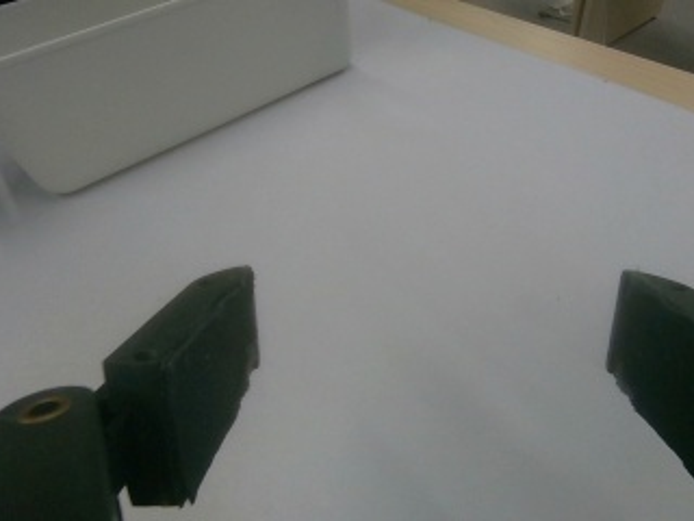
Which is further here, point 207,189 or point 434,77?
point 434,77

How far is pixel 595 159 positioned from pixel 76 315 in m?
0.323

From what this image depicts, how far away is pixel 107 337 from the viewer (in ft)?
0.839

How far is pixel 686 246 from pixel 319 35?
0.992ft

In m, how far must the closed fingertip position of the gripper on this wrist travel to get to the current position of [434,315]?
0.126

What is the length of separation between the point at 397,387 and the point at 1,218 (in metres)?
0.296

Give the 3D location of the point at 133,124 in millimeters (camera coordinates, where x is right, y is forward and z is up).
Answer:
(-145, 336, 93)

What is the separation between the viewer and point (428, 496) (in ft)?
0.586

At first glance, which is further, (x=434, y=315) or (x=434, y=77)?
(x=434, y=77)

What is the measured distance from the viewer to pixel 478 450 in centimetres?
18.6

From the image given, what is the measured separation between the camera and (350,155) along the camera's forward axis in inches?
13.01

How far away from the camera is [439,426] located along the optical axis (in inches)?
7.70

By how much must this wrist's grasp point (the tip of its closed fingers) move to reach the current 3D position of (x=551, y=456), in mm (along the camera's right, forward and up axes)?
(62, 68, -71)

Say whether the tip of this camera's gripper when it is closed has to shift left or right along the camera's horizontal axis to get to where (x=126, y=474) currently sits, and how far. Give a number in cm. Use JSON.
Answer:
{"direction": "left", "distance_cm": 5.0}

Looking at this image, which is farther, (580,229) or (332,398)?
(580,229)

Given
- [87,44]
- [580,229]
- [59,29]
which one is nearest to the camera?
[580,229]

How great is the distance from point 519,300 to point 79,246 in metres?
0.265

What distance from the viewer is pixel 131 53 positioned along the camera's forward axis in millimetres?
311

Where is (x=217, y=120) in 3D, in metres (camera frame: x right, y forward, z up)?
(-0.097, 0.370, 0.107)

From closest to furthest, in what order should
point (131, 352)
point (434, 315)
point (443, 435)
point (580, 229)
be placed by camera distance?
1. point (131, 352)
2. point (443, 435)
3. point (434, 315)
4. point (580, 229)

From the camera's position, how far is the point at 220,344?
8.2 centimetres

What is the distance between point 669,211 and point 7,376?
362 mm

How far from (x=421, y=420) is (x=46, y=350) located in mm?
195

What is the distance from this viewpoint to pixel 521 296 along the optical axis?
0.232 metres

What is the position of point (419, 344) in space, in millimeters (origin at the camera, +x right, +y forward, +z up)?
(35, 224, -40)

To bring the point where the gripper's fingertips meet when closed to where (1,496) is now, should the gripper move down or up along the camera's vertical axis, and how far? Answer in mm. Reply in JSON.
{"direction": "down", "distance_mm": 17}

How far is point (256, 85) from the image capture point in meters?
0.373
